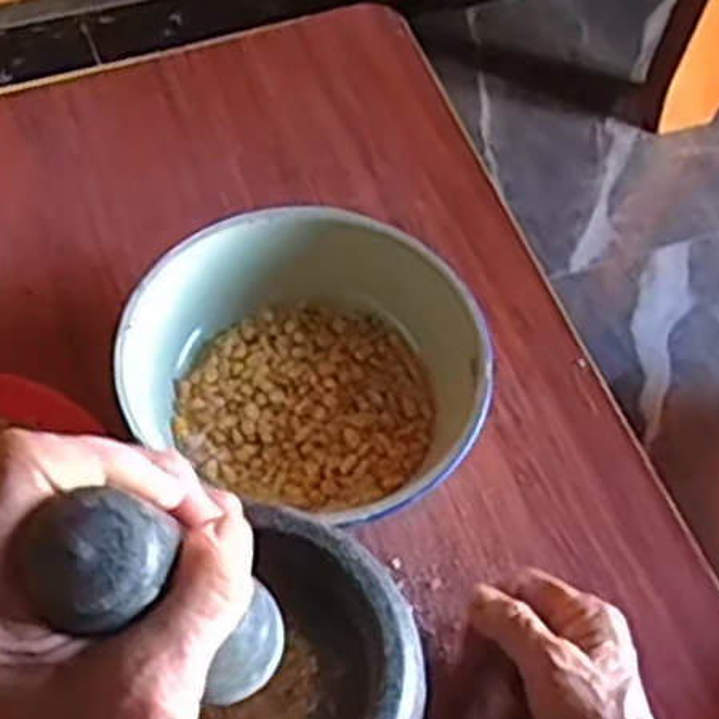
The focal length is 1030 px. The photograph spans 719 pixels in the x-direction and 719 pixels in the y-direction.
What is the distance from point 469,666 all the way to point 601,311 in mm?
1010

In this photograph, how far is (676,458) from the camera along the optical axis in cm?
131.5

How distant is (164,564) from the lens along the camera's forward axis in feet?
0.80

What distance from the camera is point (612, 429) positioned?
2.041 ft

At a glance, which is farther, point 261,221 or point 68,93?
point 68,93

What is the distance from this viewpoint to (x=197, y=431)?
58.2cm

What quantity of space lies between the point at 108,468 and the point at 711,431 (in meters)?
1.17

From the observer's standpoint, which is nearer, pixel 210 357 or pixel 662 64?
pixel 210 357

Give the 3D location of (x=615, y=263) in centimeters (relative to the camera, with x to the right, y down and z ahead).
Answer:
(35.6, -13.2, 148.5)

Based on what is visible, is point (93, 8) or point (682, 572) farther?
point (93, 8)

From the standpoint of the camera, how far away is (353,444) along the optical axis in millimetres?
573

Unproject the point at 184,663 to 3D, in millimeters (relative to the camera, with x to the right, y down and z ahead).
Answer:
(-41, 72, 236)

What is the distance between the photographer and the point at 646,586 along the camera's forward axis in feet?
1.86

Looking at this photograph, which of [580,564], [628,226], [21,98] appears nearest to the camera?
[580,564]

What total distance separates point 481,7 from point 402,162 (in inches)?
48.56

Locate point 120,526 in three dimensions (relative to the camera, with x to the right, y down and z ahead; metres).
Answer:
(-0.057, 0.039, 0.238)

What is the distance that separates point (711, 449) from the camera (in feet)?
4.28

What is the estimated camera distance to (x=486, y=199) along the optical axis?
70.9cm

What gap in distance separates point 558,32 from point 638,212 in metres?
0.43

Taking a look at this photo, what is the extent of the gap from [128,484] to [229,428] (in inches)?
12.90

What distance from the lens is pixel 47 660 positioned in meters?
0.24

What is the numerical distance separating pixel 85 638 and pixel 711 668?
1.330 ft

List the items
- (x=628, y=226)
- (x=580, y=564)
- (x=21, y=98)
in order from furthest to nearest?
(x=628, y=226)
(x=21, y=98)
(x=580, y=564)
